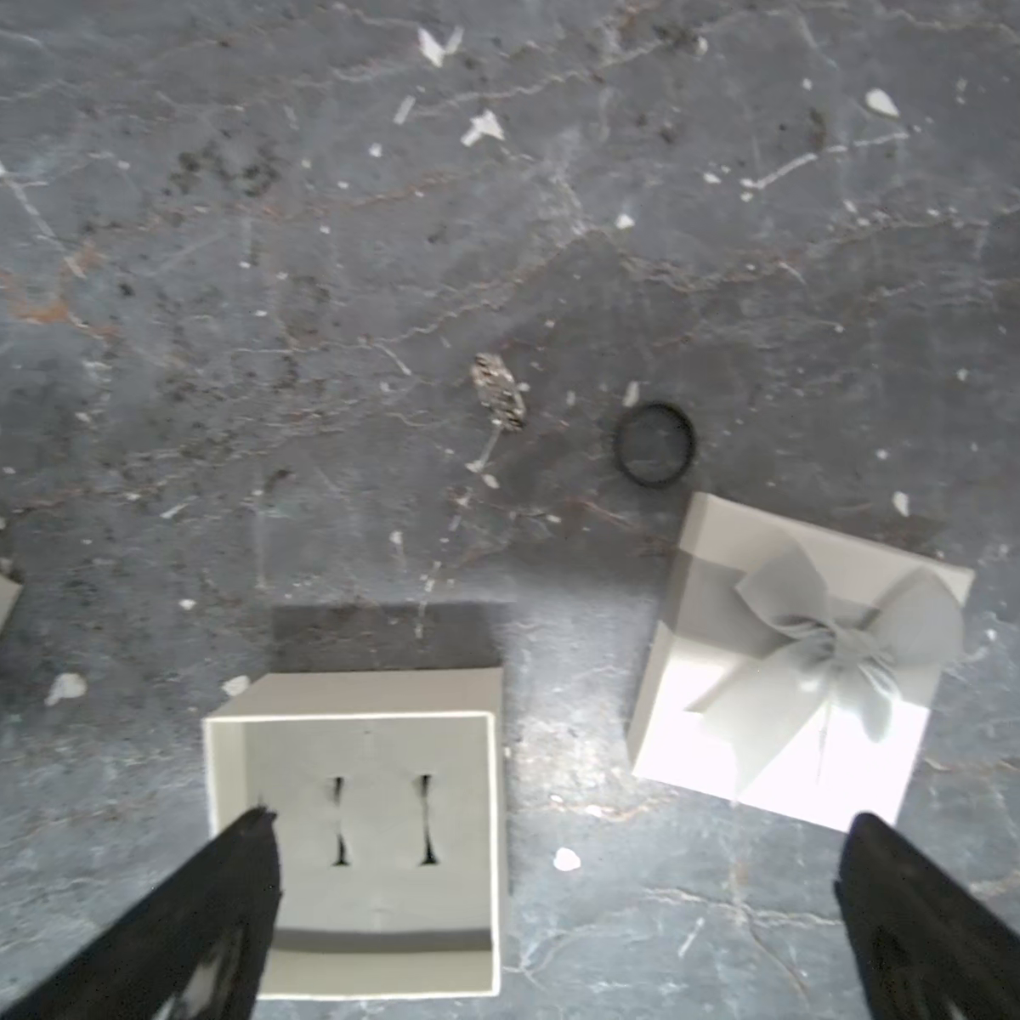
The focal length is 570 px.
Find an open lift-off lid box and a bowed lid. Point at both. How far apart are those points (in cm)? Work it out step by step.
Open lift-off lid box: at (352, 694), depth: about 16.6 cm
Bowed lid: at (702, 742), depth: about 15.5 cm
Gap in the image plane: about 10.0 cm
Depth gap = 16.6 - 15.5 = 1.1 cm
Straight-line distance = sqrt(gap in the image plane^2 + depth gap^2) = sqrt(10.0^2 + 1.1^2) = 10.1 cm
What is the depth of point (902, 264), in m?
0.167
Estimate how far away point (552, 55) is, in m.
0.162
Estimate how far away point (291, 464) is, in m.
0.170
